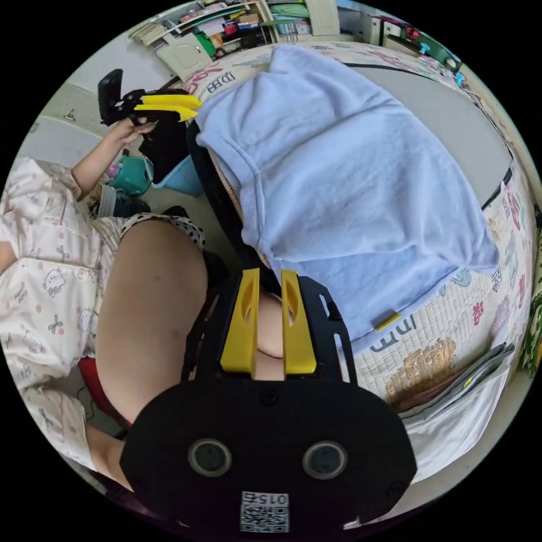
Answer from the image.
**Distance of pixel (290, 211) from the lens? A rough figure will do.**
25 cm

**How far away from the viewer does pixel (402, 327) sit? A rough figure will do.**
23 cm

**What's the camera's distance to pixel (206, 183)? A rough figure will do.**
34 cm

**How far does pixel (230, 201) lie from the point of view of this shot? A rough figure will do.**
33 cm

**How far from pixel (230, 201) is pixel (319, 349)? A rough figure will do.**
34 cm

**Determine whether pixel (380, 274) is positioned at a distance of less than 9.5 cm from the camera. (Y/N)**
N

